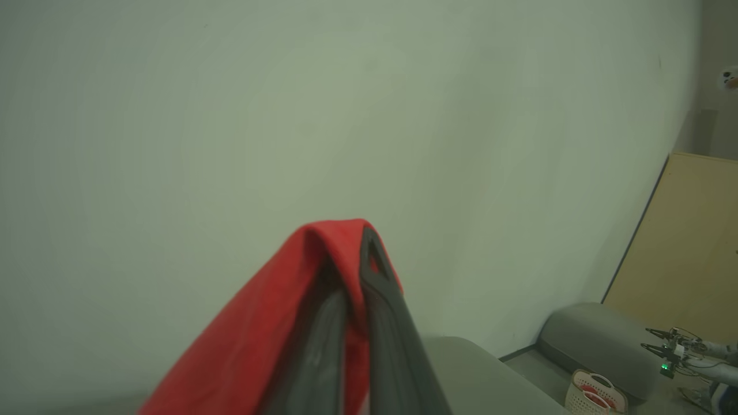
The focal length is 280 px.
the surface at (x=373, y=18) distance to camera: 344 mm.
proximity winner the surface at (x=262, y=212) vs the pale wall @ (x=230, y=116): The pale wall @ (x=230, y=116).
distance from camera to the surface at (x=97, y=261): 326 mm.
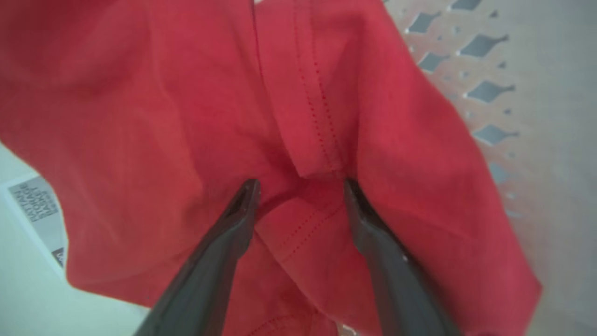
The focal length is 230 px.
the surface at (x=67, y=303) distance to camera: 131 mm.
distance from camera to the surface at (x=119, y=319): 140 mm.
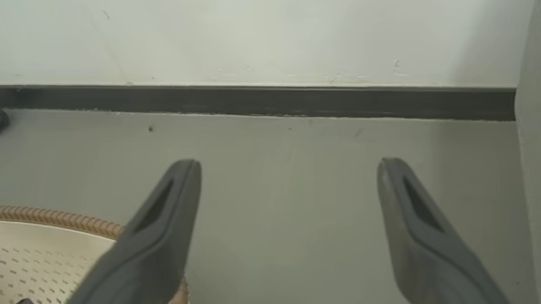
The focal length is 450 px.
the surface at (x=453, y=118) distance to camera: 533 mm.
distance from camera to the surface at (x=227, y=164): 590 mm.
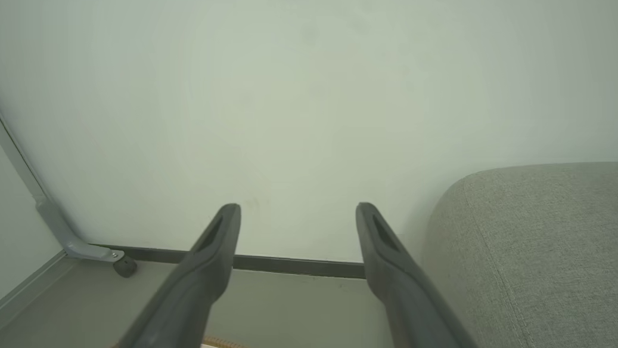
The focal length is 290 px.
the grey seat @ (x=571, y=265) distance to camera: 242 mm.
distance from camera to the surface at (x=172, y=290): 73 mm.
